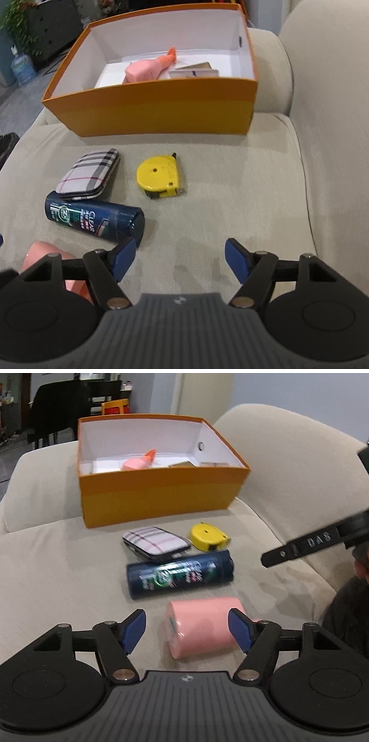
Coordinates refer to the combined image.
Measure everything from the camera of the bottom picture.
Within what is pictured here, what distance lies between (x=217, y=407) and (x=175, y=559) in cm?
209.7

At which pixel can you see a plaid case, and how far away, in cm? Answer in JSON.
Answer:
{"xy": [154, 546], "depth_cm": 23.9}

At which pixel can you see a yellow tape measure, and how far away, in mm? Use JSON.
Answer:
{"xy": [207, 536], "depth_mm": 310}

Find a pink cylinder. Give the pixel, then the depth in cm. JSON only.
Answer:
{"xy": [203, 630], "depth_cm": 17.8}

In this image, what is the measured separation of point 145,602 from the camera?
0.24 m

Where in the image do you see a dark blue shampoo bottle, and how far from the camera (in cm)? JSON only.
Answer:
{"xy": [180, 573], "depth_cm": 23.4}

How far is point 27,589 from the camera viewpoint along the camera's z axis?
226 mm

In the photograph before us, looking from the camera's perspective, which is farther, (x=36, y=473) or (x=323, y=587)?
(x=36, y=473)

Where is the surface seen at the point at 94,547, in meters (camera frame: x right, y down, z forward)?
(-0.134, -0.016, 0.296)

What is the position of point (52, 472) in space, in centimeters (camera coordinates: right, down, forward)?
(-29.6, -19.3, 38.4)

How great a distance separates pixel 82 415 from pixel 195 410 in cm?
107.6

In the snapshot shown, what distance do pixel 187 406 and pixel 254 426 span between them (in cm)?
152.1

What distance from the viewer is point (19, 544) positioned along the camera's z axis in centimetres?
28.1

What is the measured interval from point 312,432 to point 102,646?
0.54 metres

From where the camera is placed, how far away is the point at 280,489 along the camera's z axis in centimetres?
42.4

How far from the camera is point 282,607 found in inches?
10.45

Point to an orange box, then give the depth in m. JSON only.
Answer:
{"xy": [157, 498], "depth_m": 0.328}

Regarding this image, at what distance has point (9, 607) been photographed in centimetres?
20.2

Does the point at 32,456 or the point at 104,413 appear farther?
the point at 104,413

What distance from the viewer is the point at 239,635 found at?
0.11 meters

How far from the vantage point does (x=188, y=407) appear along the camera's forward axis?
5.261 feet
